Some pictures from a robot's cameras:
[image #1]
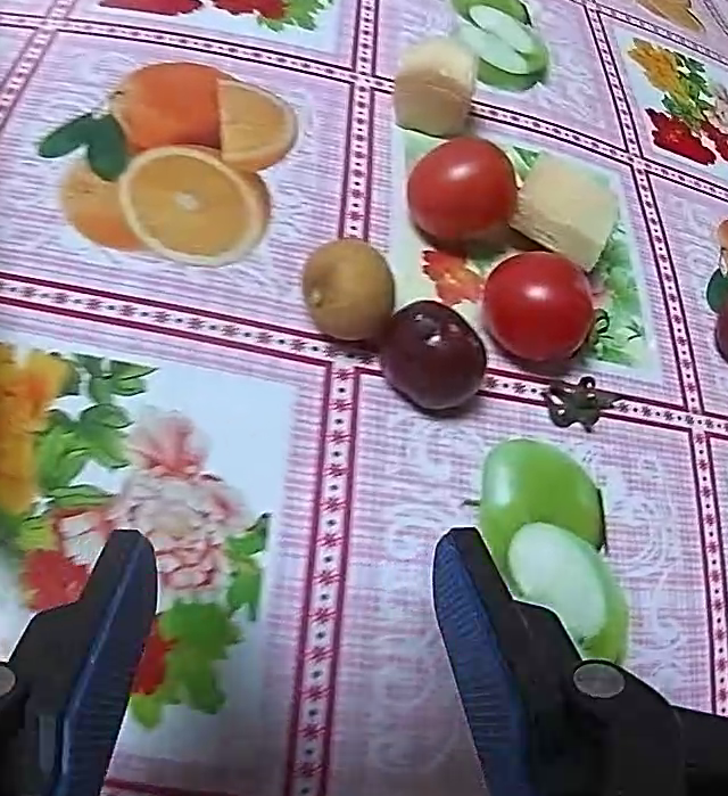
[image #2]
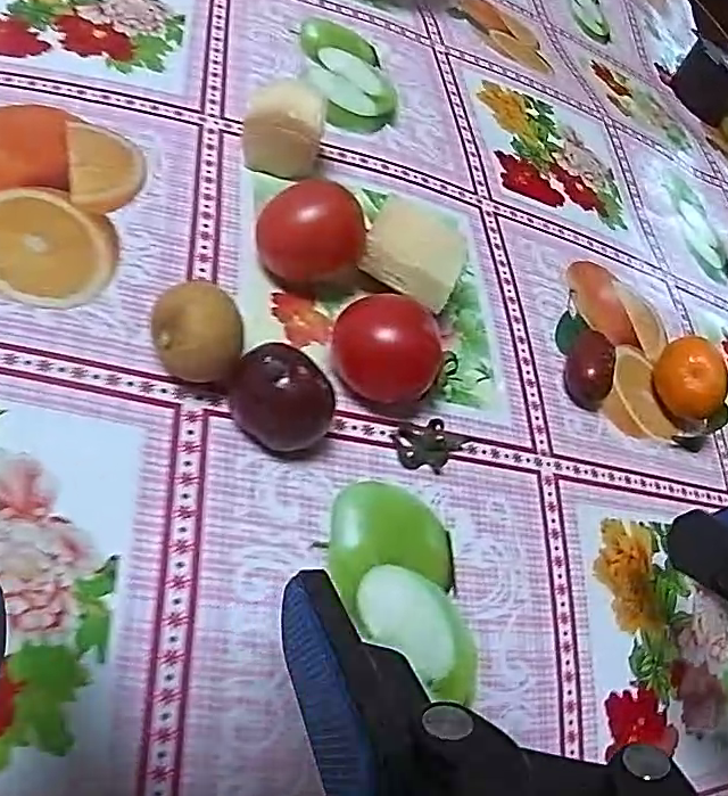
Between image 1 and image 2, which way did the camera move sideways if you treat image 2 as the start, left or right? left
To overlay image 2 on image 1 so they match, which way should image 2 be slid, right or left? right
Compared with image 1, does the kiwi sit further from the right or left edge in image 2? right
